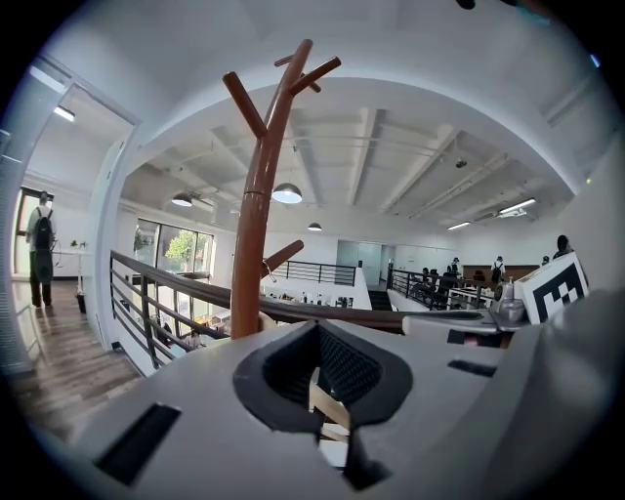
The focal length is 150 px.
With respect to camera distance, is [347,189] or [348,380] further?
[347,189]

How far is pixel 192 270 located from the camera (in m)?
4.908

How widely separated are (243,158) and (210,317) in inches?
227.60

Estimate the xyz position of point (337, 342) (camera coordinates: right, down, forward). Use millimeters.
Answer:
(15, 58, 81)

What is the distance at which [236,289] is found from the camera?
142mm

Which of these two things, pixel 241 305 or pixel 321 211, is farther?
pixel 321 211

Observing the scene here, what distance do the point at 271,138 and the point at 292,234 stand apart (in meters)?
6.057

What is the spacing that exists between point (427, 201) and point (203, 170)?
714.6cm

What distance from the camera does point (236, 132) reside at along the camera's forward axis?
2.283 meters

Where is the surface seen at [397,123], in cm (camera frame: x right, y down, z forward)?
(157.9, -233.0, 202.8)

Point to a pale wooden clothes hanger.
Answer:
(328, 404)

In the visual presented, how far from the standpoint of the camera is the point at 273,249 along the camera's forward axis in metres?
6.165

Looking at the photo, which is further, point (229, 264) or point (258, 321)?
point (229, 264)

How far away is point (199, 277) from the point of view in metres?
5.119

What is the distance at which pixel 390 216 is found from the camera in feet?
18.884

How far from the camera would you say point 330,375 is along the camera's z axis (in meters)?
0.082

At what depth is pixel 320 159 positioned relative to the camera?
3421 millimetres

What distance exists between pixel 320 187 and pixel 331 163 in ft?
3.971
